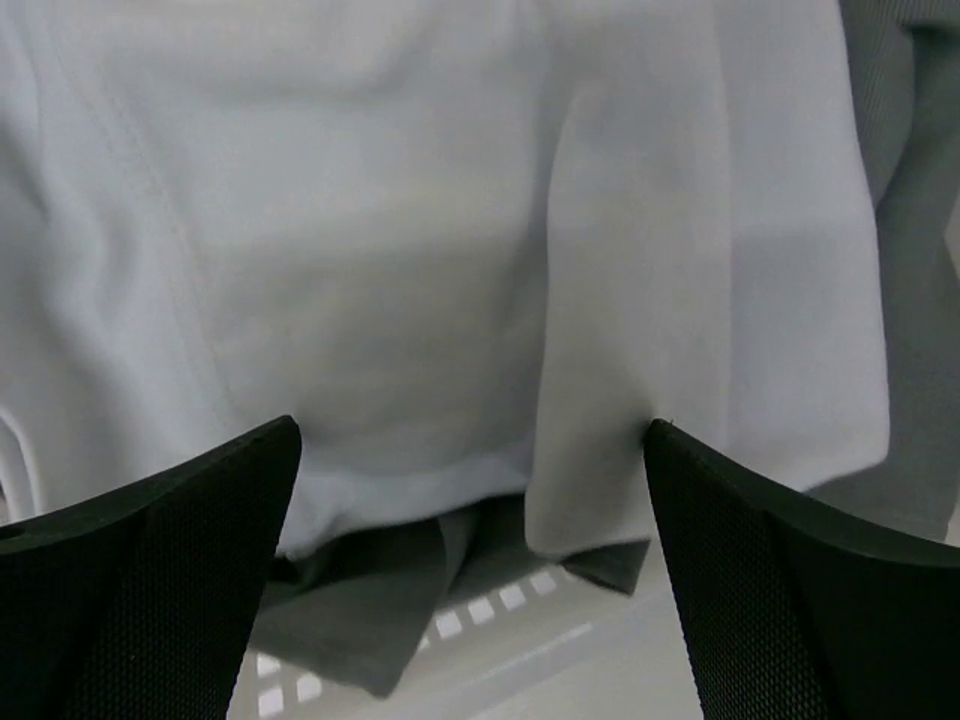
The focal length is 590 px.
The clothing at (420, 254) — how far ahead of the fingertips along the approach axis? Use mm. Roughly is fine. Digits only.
36

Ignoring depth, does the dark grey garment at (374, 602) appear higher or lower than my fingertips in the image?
lower

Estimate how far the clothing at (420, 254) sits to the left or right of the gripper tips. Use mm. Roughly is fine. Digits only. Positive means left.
+13

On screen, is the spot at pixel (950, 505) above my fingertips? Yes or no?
no

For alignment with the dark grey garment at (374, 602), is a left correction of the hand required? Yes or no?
yes

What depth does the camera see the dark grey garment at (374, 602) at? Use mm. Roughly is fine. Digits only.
162

